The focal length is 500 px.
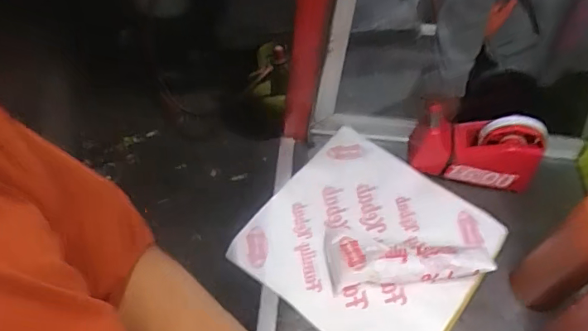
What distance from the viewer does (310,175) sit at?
26.07 inches

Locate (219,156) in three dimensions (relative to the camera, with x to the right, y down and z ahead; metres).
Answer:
(-0.309, -0.036, 2.054)

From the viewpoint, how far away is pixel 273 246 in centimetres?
59.9

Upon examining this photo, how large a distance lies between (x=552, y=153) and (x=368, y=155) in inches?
10.50

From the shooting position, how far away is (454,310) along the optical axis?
56.8 centimetres

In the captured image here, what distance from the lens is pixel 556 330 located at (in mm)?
495

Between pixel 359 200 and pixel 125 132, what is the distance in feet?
5.339

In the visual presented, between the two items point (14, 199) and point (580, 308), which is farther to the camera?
point (580, 308)

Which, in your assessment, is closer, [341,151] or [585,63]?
[341,151]

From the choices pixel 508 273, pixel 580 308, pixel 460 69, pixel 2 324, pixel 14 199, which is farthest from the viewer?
pixel 460 69

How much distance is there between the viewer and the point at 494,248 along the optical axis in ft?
2.028

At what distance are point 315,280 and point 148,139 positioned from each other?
1621 millimetres

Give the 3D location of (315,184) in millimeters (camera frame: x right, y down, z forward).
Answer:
(29, 25, 652)

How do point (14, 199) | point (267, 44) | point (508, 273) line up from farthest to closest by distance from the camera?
point (267, 44), point (508, 273), point (14, 199)

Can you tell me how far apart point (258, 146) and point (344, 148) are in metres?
1.392

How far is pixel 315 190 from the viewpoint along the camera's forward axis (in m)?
0.648

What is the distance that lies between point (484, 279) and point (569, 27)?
2.212 ft

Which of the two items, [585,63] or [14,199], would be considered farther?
[585,63]

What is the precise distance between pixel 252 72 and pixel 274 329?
1598 millimetres

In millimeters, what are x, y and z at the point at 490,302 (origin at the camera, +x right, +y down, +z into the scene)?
(233, 163, 591)

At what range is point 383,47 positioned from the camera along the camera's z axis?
0.880 metres

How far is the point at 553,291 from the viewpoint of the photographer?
0.539 metres

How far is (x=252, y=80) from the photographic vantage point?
6.694 ft
